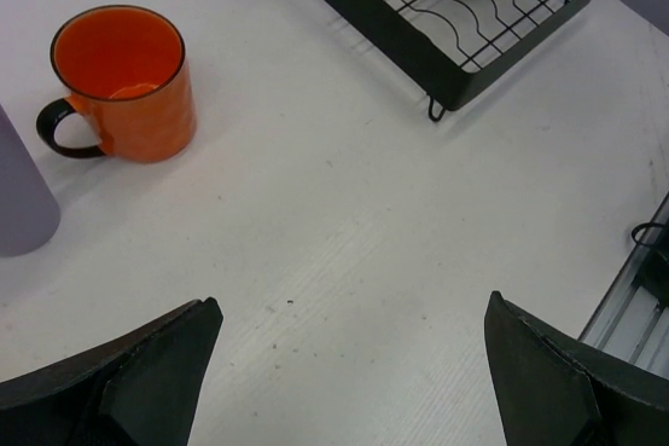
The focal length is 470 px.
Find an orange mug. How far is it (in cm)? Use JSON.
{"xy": [117, 57], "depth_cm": 36.8}
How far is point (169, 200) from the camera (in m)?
0.383
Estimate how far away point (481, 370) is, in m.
0.382
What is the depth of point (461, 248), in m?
0.420
